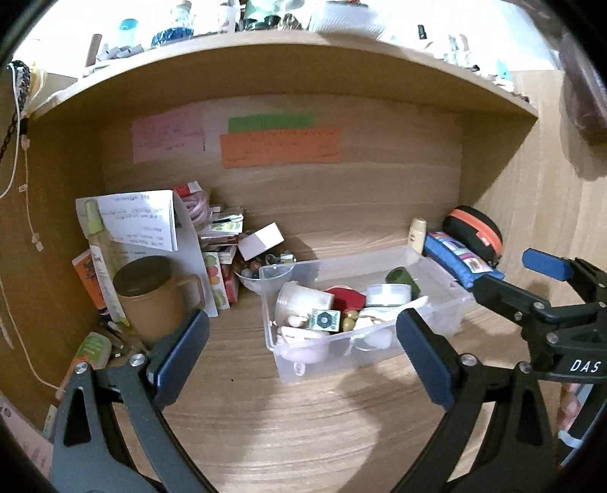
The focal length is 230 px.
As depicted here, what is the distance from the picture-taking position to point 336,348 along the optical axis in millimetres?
225

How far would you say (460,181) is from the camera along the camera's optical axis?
460 mm

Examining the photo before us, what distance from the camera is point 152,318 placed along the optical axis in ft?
0.782

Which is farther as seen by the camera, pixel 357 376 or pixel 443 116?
pixel 443 116

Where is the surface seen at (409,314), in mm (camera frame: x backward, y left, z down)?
(-96, -49, 32)

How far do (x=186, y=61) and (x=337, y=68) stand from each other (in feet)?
0.593

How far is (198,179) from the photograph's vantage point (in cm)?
37.8

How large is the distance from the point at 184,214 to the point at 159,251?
0.271 ft

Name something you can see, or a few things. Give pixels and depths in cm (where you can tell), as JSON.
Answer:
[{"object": "brown lidded mug", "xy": [152, 300], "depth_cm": 23.1}, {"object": "white cup", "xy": [300, 302], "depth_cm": 28.9}, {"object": "clear plastic bin", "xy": [444, 300]}]

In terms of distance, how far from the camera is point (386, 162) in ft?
1.387

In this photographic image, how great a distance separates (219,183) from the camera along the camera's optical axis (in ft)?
1.279

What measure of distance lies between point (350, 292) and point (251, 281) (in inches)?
6.12

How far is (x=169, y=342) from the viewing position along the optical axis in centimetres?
7.4

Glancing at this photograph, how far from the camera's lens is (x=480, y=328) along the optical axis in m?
0.277

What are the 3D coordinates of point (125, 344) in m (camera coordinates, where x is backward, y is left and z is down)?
(-0.256, 0.272, 0.153)

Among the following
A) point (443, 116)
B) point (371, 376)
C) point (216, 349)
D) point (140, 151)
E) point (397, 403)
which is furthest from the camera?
point (443, 116)

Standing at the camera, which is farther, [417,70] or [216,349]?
[216,349]

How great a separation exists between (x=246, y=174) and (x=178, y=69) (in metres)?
0.230
